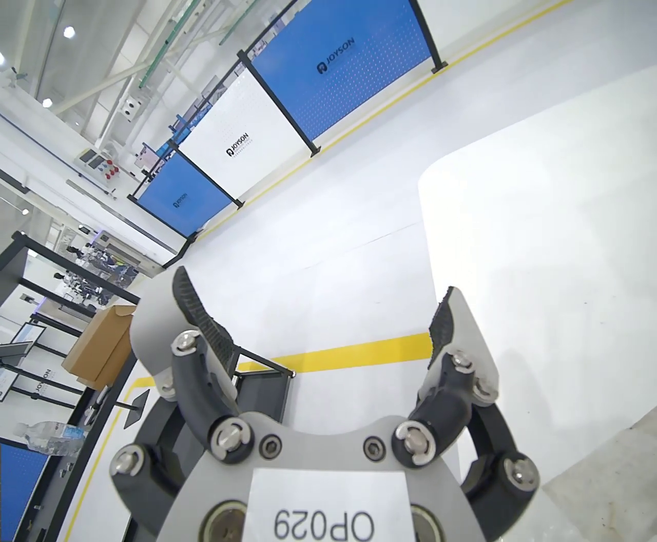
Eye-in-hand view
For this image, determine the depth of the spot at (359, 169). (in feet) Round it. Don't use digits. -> seven feet
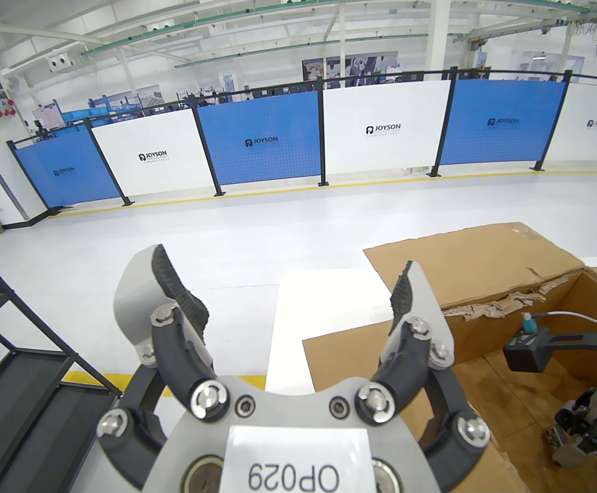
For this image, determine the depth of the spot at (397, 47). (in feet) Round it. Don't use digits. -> twenty-four feet
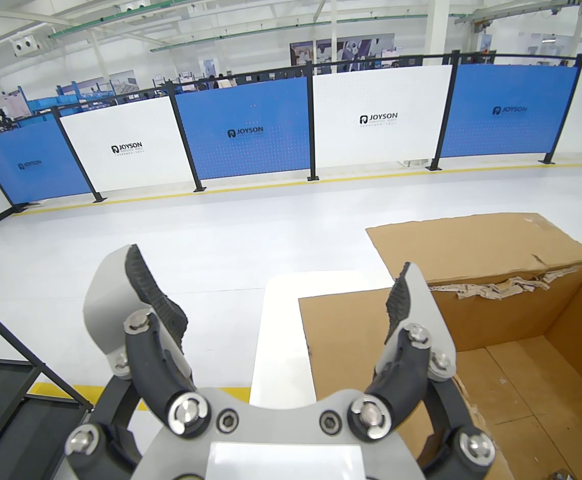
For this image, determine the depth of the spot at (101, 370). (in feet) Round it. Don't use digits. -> four feet
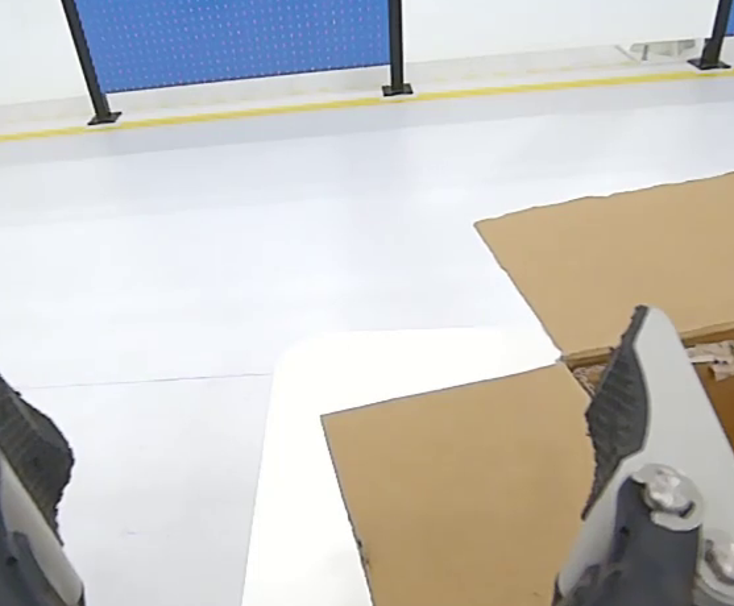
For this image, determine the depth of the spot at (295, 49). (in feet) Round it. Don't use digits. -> nine feet
